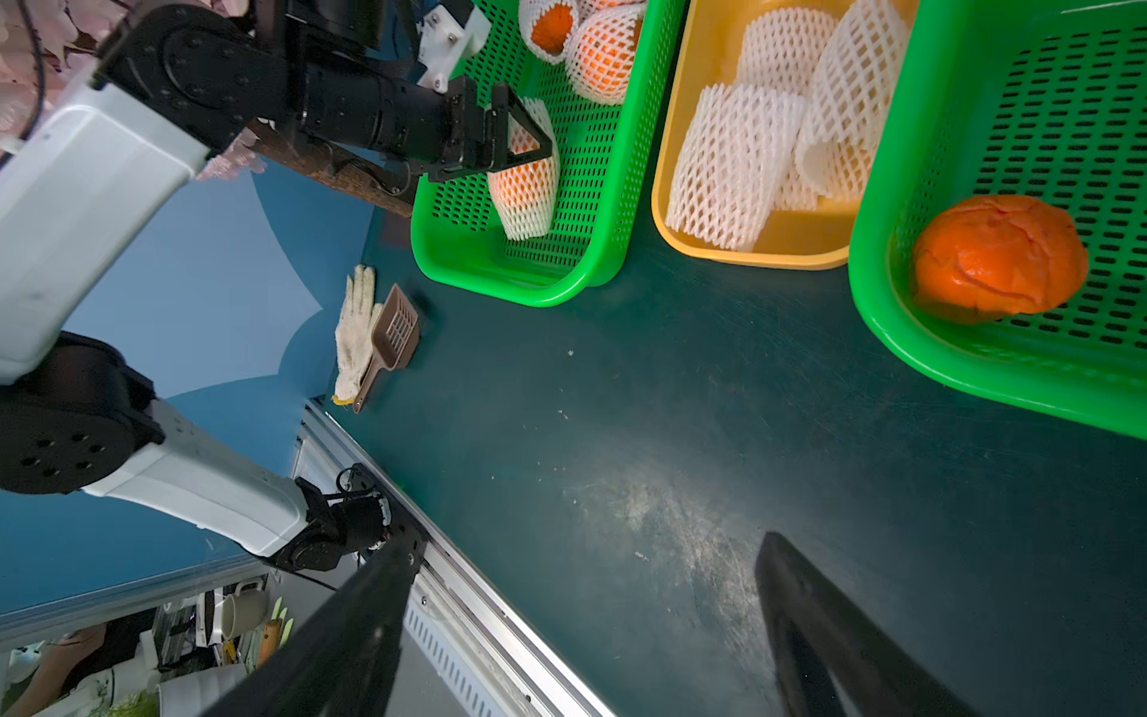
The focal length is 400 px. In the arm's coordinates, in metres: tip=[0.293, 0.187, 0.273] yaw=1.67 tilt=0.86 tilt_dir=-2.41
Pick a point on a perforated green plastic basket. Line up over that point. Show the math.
Perforated green plastic basket: at (472, 235)
Spot straight below the gripper: (770, 467)
Error right in the picture ≈ -0.306 m
Error up in the picture ≈ 0.240 m
Picture right, in the arm's axes = (cos(yaw), sin(yaw)) = (cos(1.67), sin(1.67)) = (-0.099, 0.995)
Picture up, in the arm's axes = (-sin(yaw), cos(yaw)) = (-0.995, -0.099)
Move = error right × picture right + error up × picture up = -0.306 × (-0.099, 0.995) + 0.240 × (-0.995, -0.099) = (-0.209, -0.328) m
Goal = tip + move = (0.293, 0.187) + (-0.209, -0.328) = (0.084, -0.141) m
Distance to move = √((-0.209)² + (-0.328)²) = 0.389 m
Lined up before the move (within 0.02 m)? 0.389 ≥ 0.02, so no
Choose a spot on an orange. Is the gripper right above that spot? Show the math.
Orange: at (997, 255)
Spot straight below the gripper: (770, 467)
Error right in the picture ≈ 0.125 m
Error up in the picture ≈ 0.109 m
Picture right, in the arm's axes = (cos(yaw), sin(yaw)) = (cos(1.67), sin(1.67)) = (-0.099, 0.995)
Picture up, in the arm's axes = (-sin(yaw), cos(yaw)) = (-0.995, -0.099)
Move = error right × picture right + error up × picture up = 0.125 × (-0.099, 0.995) + 0.109 × (-0.995, -0.099) = (-0.121, 0.114) m
Goal = tip + move = (0.293, 0.187) + (-0.121, 0.114) = (0.172, 0.301) m
Distance to move = √((-0.121)² + 0.114²) = 0.166 m
Lined up (within 0.02 m)? 0.166 ≥ 0.02, so no
